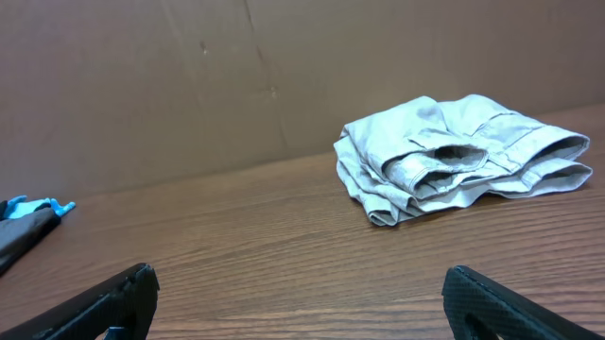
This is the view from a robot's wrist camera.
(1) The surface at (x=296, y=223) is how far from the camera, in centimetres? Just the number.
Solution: 44.2
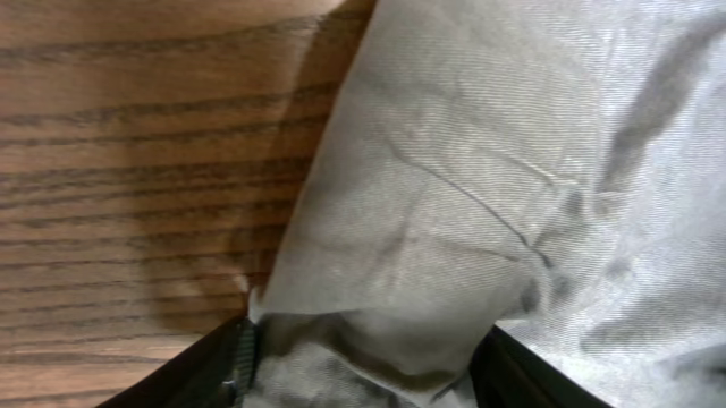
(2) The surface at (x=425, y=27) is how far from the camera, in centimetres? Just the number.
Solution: 7.8
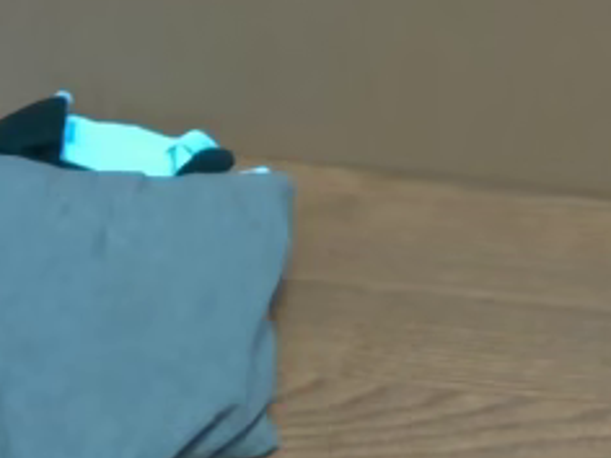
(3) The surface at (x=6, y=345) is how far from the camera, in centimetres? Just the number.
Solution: 36.2
